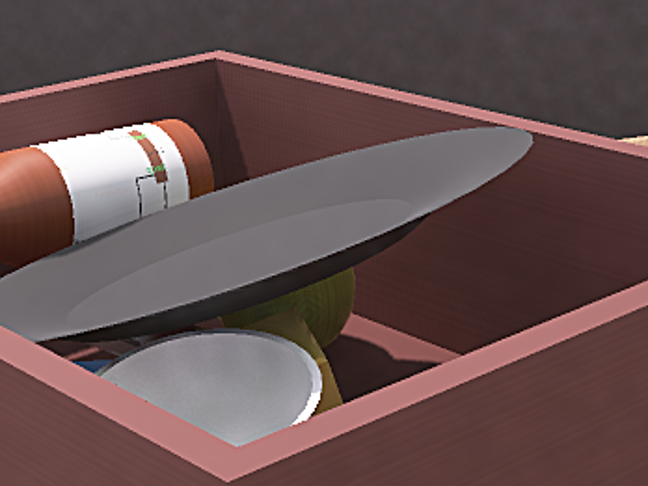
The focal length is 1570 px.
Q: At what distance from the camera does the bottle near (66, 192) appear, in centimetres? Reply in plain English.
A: 70.3 centimeters.
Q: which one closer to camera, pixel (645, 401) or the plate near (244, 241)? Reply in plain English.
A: Pixel (645, 401) is the nearer one.
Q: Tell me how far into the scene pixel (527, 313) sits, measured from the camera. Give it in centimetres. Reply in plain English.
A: I'd say 69.8 centimeters.
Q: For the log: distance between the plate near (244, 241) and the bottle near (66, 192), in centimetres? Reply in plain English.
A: Close to 9.6 centimeters.
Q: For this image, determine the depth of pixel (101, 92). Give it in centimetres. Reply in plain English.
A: The depth is 79.1 centimeters.
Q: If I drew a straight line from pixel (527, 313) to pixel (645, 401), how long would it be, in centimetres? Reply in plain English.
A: About 21.3 centimeters.
